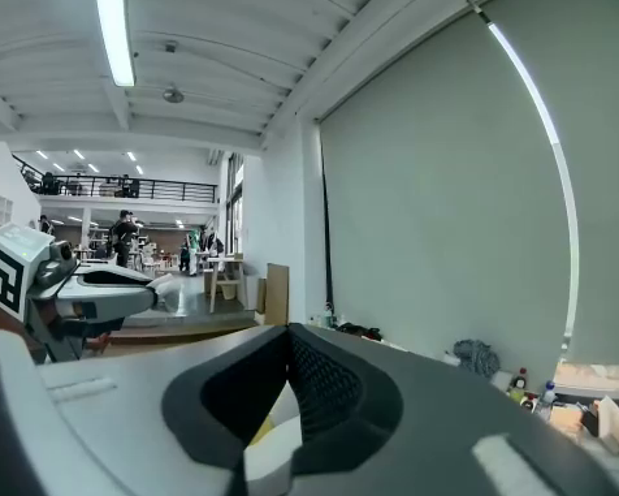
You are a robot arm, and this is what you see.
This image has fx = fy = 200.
Which is the far one, point x=299, y=76 or point x=143, y=323?
It would be point x=143, y=323.
Estimate the true distance between point x=143, y=285 and point x=299, y=76. Roughly is fine.
I'd say 2.2 metres.
Report the depth value at point x=215, y=94. Roughly is fine.
1.6 metres from the camera.
Quick one: depth of point x=198, y=293? Roughly is fine.
Estimated at 3.4 metres.
What depth would a depth sensor at the camera report for point x=303, y=85? Roughly is fine.
Approximately 1.6 metres.
